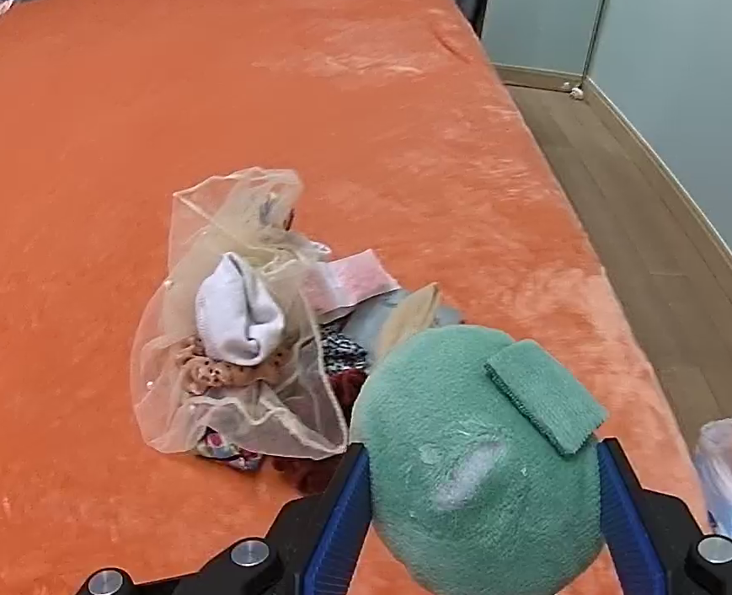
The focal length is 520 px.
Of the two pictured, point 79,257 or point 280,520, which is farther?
point 79,257

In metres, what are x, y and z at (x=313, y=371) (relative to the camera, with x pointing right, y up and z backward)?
(-0.031, -0.042, -0.300)

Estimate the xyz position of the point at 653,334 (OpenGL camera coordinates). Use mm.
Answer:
(645, -81, -1044)

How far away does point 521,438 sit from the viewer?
0.104 metres

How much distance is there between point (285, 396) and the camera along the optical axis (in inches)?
11.63

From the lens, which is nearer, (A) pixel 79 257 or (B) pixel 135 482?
(B) pixel 135 482

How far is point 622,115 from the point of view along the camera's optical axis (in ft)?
5.575

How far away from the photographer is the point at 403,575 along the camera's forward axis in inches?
10.10

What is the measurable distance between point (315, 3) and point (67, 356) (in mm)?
918

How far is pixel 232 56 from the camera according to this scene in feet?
2.483

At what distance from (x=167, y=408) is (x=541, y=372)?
0.262 meters

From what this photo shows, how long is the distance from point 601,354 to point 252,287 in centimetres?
26.5

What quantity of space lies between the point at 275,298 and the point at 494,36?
2001 mm

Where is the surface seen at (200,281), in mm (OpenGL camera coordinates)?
(-101, 10, -304)

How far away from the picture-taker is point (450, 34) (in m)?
0.876

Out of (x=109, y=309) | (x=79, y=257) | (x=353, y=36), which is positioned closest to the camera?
(x=109, y=309)

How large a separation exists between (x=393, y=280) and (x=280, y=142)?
0.256 metres

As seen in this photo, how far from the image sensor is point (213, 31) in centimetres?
85.2

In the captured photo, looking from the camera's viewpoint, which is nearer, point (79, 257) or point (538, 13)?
point (79, 257)

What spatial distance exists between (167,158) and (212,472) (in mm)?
379

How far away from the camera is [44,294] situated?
0.397m

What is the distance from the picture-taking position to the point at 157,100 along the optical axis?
647 millimetres

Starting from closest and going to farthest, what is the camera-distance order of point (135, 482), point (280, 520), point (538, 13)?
point (280, 520) → point (135, 482) → point (538, 13)
